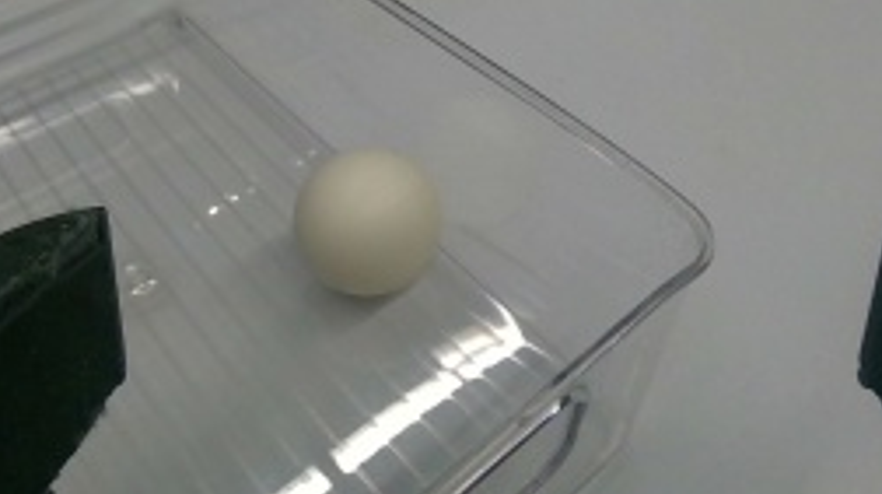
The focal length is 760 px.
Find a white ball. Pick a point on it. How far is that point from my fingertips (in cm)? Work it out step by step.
Where the fingertips would meet: at (488, 236), depth ≈ 11.4 cm
White ball: at (369, 197), depth ≈ 20.1 cm
Ahead = object depth - fingertip depth = 20.1 - 11.4 = 8.7 cm
Right of the fingertips ≈ -2.4 cm
Down from the fingertips ≈ -0.4 cm
Total distance = √(ahead² + right² + down²) = √(8.7² + (-2.4)² + (-0.4)²) = 9.0 cm
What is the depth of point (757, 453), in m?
0.19
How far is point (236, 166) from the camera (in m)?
0.26
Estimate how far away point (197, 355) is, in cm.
21.3
